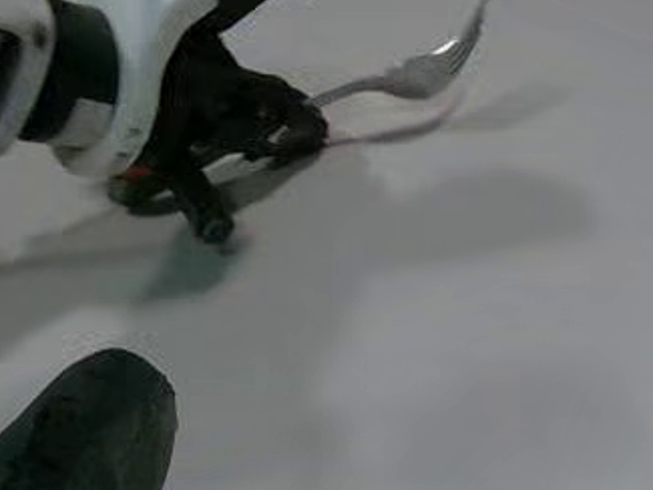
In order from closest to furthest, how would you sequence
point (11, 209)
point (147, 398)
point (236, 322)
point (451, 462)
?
point (147, 398), point (451, 462), point (236, 322), point (11, 209)

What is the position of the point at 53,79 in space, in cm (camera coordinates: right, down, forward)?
(-8.6, -5.2, 27.1)

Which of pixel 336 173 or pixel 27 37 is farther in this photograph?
pixel 336 173

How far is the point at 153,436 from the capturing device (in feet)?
0.299

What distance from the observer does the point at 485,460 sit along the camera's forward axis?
228mm

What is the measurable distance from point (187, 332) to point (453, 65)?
0.639ft

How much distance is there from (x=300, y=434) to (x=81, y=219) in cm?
16.5

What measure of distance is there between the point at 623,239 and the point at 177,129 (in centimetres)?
17.3

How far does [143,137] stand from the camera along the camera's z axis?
11.75 inches

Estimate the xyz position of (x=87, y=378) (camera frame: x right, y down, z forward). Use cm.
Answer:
(-2.5, 1.4, 8.6)

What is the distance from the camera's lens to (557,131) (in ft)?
1.170

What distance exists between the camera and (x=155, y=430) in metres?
0.092

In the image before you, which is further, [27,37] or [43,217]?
[43,217]

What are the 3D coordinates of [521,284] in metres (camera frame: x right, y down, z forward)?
(0.069, 0.014, 0.285)

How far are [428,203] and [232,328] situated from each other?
0.097 metres

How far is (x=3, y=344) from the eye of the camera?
310 millimetres

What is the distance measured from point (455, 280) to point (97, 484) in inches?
8.92

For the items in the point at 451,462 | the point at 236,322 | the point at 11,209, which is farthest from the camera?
the point at 11,209

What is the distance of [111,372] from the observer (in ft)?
0.290

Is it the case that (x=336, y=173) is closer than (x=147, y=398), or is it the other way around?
(x=147, y=398)

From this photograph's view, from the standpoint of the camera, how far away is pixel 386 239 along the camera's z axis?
1.042ft

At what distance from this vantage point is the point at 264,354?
0.279 meters
